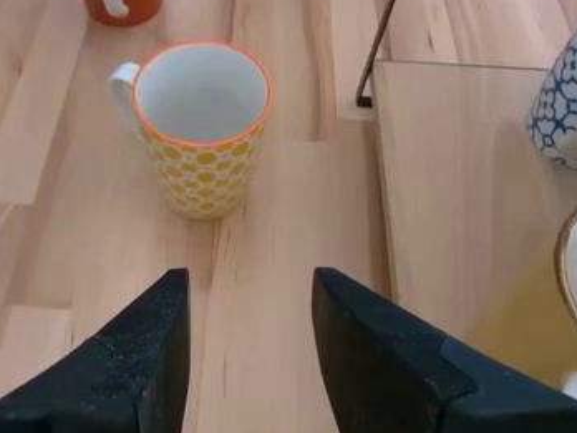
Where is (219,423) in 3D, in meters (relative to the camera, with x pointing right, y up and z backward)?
(-0.043, -0.126, -0.328)

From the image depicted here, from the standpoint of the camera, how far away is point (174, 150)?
0.31 meters

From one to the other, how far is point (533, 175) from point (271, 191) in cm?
18.1

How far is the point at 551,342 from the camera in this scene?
229 millimetres

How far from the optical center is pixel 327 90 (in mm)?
475

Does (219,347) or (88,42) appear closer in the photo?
(219,347)

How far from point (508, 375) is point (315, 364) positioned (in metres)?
0.30

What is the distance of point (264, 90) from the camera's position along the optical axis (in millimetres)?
327

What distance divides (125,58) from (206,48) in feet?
0.53

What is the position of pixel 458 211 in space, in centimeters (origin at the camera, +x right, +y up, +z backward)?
(10.9, 0.4, -37.3)

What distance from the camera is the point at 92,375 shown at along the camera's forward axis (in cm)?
6.1

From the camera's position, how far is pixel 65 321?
343mm

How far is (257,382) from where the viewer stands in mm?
343

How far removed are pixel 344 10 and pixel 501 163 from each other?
231 mm

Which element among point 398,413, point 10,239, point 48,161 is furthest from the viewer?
point 48,161

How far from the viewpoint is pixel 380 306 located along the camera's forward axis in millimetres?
90

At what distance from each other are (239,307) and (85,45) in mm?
285

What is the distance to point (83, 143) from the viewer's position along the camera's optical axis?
1.359 feet

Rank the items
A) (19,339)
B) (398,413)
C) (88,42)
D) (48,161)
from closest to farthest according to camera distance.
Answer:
(398,413)
(19,339)
(48,161)
(88,42)

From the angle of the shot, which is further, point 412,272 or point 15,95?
point 15,95

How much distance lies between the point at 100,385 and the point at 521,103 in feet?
1.41

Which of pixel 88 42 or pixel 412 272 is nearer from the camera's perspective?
pixel 412 272

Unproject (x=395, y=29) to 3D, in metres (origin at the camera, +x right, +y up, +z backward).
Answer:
(0.100, 0.179, -0.526)
